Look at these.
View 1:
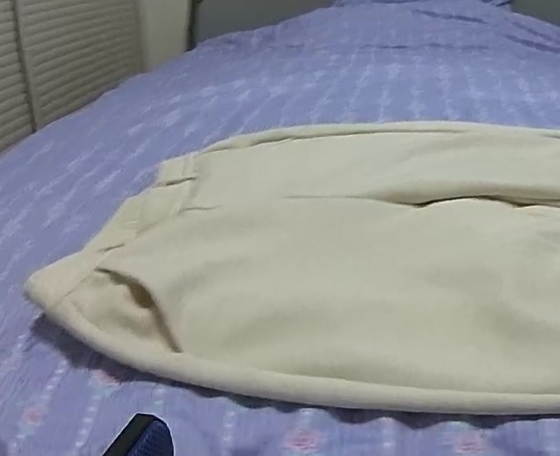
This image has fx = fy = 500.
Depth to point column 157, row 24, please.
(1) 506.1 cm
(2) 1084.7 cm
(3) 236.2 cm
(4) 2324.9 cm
(3) 236.2 cm
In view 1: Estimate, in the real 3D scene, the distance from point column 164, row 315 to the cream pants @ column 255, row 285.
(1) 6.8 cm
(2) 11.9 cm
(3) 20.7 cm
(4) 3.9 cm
(1) 6.8 cm
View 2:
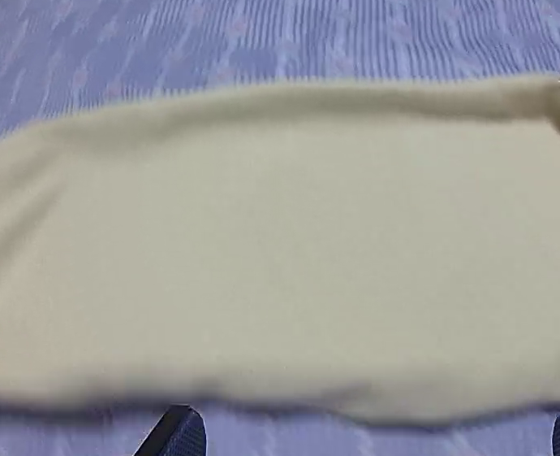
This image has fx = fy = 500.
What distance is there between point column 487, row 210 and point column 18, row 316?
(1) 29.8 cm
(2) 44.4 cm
(1) 29.8 cm
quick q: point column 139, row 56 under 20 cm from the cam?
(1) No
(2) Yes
(1) No
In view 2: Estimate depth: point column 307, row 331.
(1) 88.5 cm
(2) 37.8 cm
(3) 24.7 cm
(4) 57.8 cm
(3) 24.7 cm
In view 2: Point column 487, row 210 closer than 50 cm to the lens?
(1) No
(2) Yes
(2) Yes
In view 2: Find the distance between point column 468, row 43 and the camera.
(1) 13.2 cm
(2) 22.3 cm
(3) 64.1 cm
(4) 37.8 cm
(4) 37.8 cm
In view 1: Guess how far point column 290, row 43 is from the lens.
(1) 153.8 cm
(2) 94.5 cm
(1) 153.8 cm
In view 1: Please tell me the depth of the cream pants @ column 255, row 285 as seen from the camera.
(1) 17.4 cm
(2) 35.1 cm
(2) 35.1 cm
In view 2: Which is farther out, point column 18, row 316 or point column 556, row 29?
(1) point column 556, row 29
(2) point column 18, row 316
(1) point column 556, row 29
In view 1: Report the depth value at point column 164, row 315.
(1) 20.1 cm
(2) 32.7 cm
(2) 32.7 cm
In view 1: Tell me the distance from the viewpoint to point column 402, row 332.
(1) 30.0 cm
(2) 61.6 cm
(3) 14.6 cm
(1) 30.0 cm
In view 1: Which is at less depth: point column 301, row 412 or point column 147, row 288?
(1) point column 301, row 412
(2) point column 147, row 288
(1) point column 301, row 412
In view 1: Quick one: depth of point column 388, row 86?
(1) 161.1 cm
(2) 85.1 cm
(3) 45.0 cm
(2) 85.1 cm
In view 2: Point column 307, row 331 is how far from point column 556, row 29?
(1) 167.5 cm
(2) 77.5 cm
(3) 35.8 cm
(3) 35.8 cm
